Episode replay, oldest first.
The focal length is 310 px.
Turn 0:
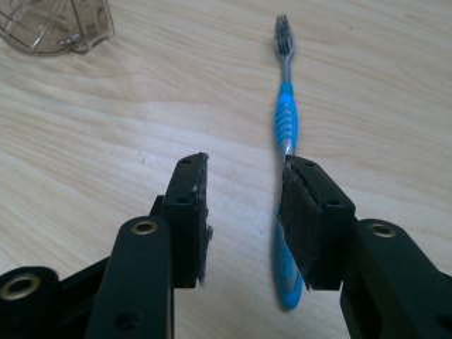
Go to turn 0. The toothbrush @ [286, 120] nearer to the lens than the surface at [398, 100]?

yep

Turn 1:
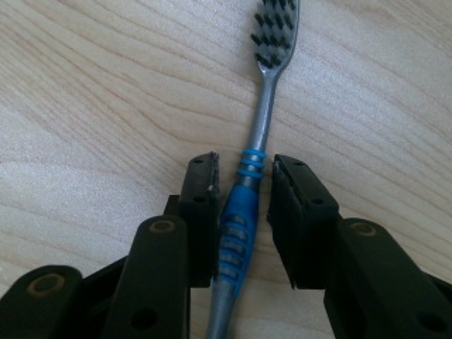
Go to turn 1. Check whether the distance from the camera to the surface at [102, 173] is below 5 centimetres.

nope

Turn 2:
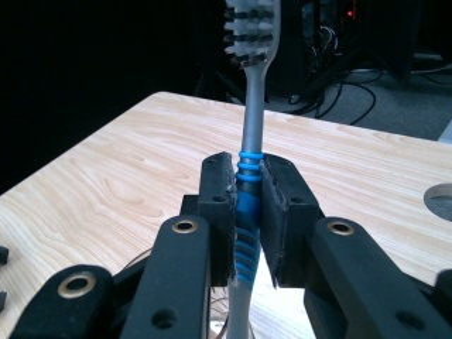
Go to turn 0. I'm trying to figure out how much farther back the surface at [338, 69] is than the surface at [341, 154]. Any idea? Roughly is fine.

3 centimetres

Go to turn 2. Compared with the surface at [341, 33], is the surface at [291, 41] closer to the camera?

yep

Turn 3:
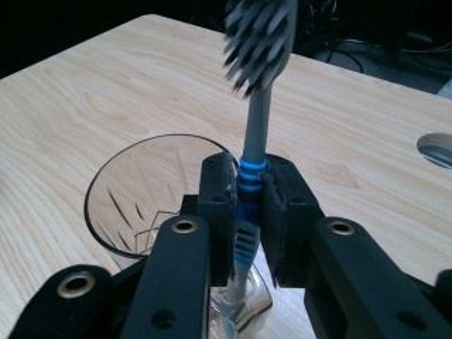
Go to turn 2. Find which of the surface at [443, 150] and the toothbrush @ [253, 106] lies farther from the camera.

the surface at [443, 150]

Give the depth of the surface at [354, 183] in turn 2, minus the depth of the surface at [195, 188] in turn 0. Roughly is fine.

25 centimetres

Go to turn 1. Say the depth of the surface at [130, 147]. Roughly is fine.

11 centimetres

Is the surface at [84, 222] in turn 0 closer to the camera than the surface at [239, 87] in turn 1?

nope

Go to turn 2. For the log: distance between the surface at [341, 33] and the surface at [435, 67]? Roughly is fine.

55 centimetres

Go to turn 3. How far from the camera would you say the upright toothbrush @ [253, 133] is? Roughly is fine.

9 centimetres

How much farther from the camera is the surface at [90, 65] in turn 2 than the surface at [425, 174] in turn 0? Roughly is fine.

70 centimetres

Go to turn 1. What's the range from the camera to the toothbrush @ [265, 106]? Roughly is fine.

11 centimetres

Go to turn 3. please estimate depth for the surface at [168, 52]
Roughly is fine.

47 centimetres

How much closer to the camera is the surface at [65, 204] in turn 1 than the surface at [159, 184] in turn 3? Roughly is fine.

8 centimetres

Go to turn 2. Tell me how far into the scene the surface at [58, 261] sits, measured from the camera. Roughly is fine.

35 centimetres

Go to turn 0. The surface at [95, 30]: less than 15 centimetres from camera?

nope

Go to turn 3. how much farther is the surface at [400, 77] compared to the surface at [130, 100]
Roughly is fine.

121 centimetres

